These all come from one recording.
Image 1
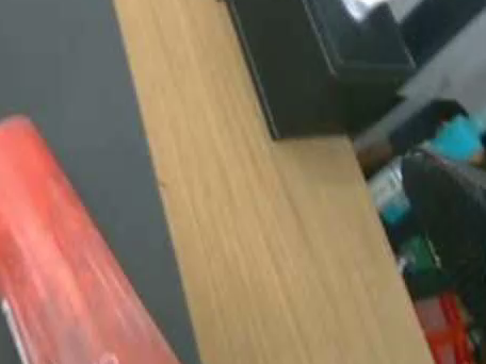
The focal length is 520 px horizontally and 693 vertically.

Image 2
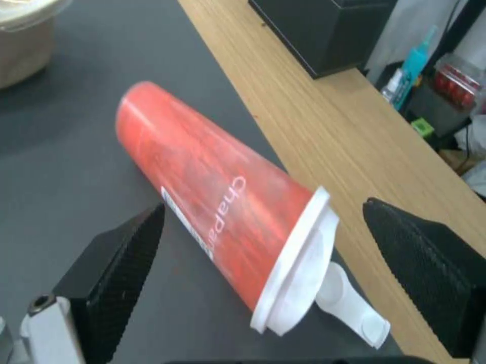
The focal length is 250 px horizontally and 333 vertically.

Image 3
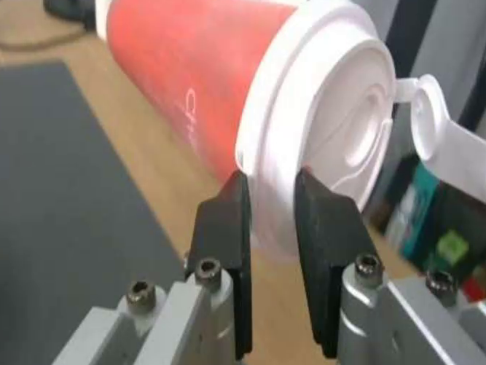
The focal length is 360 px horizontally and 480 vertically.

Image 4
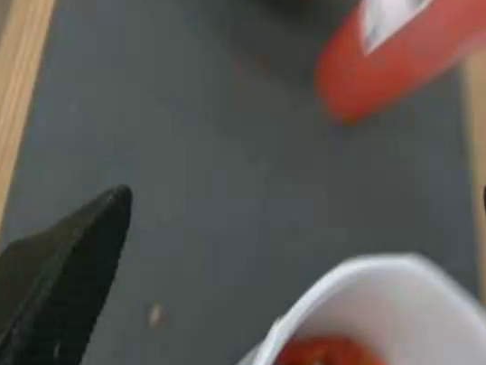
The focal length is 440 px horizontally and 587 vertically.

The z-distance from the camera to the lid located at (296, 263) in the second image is 14.7 cm.
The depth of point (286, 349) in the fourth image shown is 27.7 cm.
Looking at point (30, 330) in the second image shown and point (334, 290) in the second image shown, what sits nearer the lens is point (30, 330) in the second image shown.
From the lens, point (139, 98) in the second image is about 21.6 cm away.
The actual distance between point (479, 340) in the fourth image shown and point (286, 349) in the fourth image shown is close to 11.6 cm.
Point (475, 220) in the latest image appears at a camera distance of 41.8 cm.
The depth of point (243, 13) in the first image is 53.5 cm.
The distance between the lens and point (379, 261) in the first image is 55.5 cm.
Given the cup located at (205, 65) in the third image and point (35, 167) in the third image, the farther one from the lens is point (35, 167) in the third image.
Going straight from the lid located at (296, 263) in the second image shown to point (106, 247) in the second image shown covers 10.2 cm.
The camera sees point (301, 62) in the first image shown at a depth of 48.4 cm.
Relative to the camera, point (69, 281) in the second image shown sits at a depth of 7.5 cm.
